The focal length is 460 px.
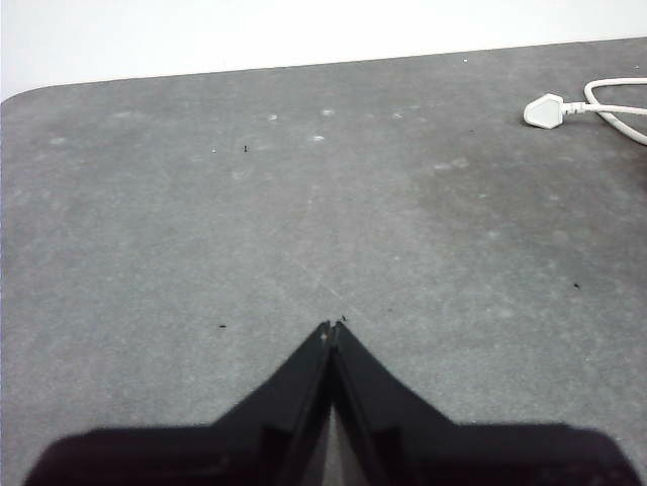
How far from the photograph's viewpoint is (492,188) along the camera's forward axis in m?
0.384

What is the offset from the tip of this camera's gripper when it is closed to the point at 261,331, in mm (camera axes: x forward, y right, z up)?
(137, -41, -25)

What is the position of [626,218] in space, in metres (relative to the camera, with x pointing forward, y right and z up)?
(0.342, 0.219, 0.019)

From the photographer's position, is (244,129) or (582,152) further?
(244,129)

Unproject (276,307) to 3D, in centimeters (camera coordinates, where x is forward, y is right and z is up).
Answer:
(28.6, -3.4, -3.9)

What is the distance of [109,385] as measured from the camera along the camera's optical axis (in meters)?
0.245

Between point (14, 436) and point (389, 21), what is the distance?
64.3 cm

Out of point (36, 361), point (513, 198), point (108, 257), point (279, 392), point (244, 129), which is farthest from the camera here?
point (244, 129)

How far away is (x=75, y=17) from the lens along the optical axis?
602mm

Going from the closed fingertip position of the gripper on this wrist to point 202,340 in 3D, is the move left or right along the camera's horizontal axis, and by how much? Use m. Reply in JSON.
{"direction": "left", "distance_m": 0.074}

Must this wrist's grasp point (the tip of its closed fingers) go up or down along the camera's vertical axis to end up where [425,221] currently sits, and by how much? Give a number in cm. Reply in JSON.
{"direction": "up", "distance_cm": 4.4}

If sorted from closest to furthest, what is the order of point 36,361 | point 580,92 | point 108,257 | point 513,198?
1. point 36,361
2. point 108,257
3. point 513,198
4. point 580,92

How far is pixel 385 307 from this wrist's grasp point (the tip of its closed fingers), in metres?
0.153

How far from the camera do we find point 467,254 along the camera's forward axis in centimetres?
31.7

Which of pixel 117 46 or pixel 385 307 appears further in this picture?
pixel 117 46

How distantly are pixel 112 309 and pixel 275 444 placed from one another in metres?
0.262

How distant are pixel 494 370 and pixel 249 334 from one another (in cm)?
13.7

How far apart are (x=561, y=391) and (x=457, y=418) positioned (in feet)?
0.184

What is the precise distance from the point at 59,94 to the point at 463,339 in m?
0.631

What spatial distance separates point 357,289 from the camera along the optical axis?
0.968 ft

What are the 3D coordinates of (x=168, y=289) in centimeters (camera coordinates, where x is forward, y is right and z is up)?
(30.3, -10.7, -3.0)

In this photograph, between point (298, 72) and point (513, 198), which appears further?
point (298, 72)

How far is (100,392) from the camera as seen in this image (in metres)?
0.242

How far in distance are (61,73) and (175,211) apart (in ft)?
1.370

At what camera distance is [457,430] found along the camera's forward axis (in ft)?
0.186

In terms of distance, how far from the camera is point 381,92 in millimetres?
578

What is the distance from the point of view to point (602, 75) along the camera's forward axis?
0.586 m
